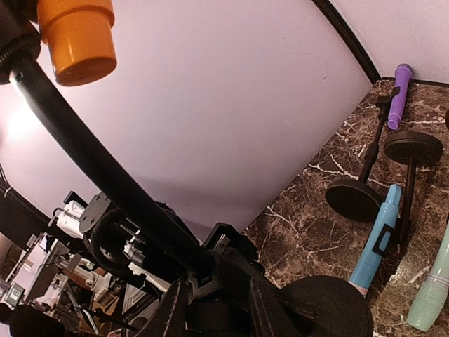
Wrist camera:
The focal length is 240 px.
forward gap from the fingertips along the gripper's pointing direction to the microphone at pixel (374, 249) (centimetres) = 14
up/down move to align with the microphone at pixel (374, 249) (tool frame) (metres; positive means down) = +0.14
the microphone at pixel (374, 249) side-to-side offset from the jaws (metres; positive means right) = +0.23
